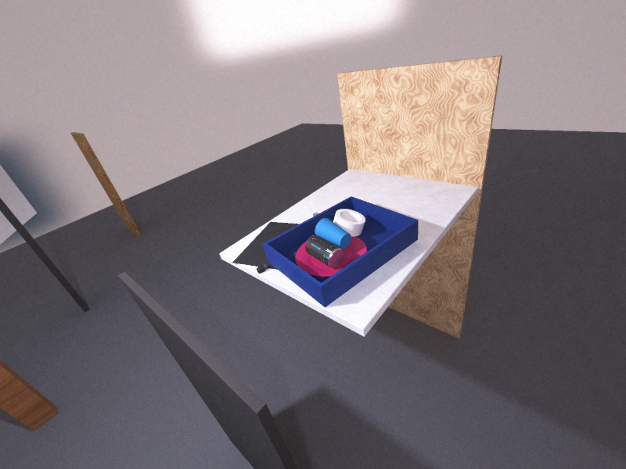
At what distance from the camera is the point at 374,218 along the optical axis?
42.68 inches

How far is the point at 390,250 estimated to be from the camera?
896 mm

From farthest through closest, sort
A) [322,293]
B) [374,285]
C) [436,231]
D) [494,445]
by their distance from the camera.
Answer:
[494,445]
[436,231]
[374,285]
[322,293]

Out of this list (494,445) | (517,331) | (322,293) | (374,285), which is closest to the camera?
(322,293)

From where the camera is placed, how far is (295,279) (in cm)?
87.8

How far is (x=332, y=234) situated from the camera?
0.936m

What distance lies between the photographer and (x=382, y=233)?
1034 mm

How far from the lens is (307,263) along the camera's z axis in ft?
3.104

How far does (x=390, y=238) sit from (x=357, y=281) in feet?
0.526

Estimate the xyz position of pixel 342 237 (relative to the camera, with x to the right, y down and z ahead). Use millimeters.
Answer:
(90, 8, 915)

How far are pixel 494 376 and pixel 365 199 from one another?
43.86 inches

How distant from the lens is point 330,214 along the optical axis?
1.101m

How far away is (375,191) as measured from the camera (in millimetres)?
1319

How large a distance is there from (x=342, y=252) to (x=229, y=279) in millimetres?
1812

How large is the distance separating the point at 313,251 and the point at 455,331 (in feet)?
3.939

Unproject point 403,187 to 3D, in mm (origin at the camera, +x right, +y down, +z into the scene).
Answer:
(392, -202, 1300)

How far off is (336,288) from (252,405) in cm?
37.7

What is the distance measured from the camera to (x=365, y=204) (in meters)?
1.090

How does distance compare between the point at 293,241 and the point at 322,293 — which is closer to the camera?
the point at 322,293

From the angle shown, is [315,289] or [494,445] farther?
[494,445]

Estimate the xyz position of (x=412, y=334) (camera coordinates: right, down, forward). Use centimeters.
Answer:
(58.8, 59.2, 176.4)

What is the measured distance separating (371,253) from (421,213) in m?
0.375
